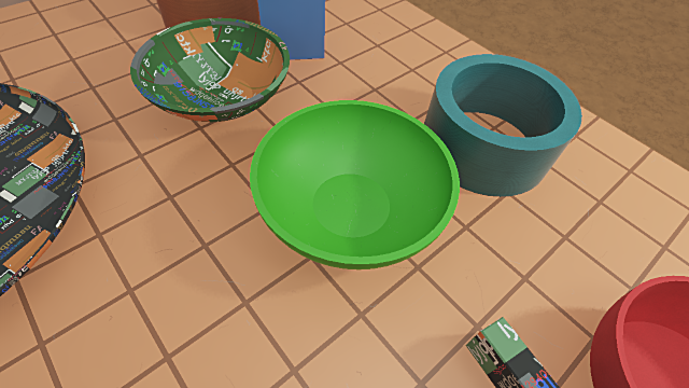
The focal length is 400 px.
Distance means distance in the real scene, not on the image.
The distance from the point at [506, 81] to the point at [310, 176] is 17cm.
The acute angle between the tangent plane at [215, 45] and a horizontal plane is 49°.
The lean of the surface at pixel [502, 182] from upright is 0°.
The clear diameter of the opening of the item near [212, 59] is 10cm.
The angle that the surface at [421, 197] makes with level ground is 40°.
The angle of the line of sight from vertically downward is 36°.
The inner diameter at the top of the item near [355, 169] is 12cm.
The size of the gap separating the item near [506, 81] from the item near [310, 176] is 1cm.
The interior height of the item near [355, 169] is 4cm.
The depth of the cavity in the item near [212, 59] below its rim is 3cm.
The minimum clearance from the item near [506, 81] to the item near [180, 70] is 11cm.
